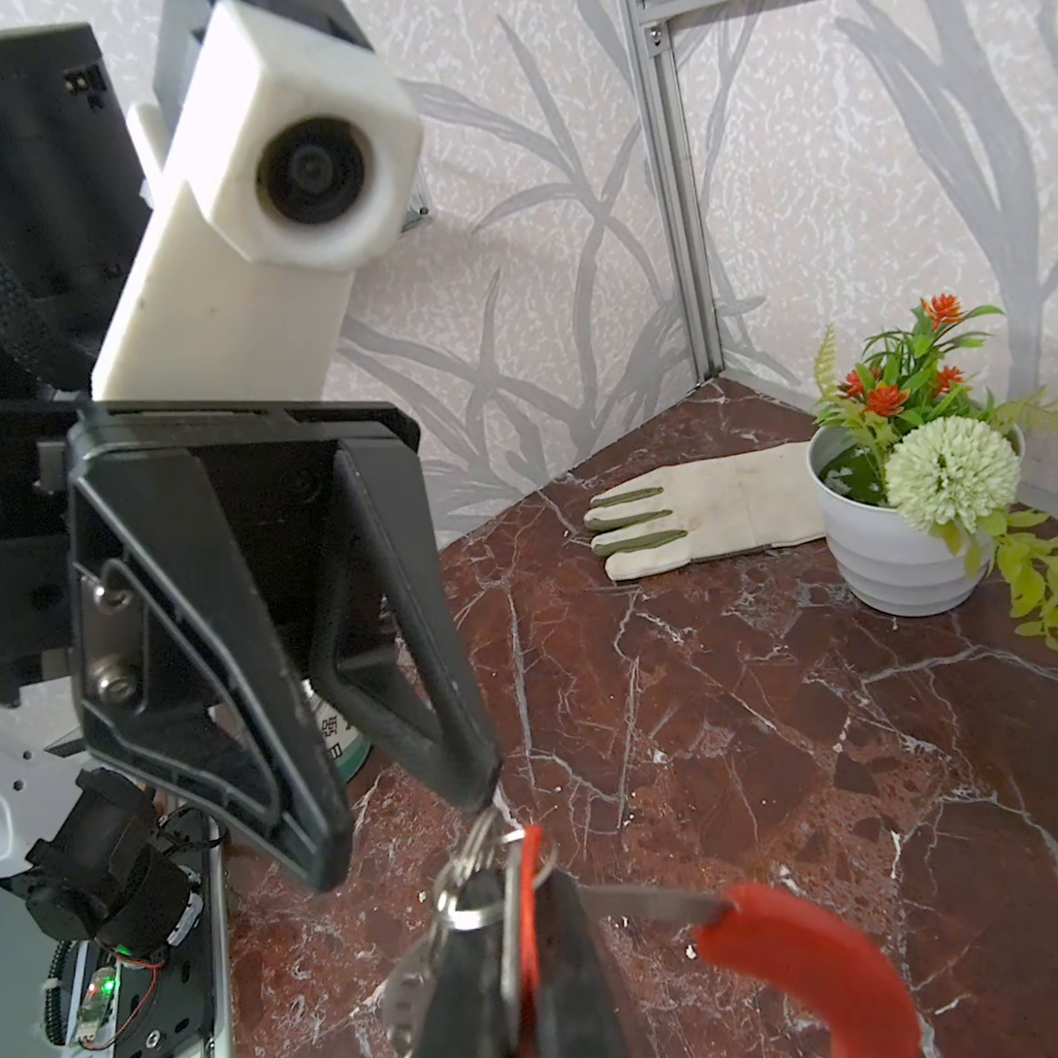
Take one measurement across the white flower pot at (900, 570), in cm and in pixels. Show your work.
True size ≈ 13.5 cm
Edges: (813, 487), (964, 599)
Size in pixels = √((964 − 813)² + (599 − 487)²) = 188 px
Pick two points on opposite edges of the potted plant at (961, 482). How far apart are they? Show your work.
True size ≈ 19.6 cm
Edges: (950, 294), (969, 594)
Size in pixels = √((969 − 950)² + (594 − 294)²) = 301 px
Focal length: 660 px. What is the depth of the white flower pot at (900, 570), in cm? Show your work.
Depth = focal length × true size ÷ size in pixels = 660 × 13.5 ÷ 188 = 47.4 cm
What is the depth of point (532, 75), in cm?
67.9
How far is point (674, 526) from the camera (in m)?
0.642
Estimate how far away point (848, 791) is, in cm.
42.3
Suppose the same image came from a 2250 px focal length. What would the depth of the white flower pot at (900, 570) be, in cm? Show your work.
Depth = focal length × true size ÷ size in pixels = 2250 × 13.5 ÷ 188 = 161.6 cm
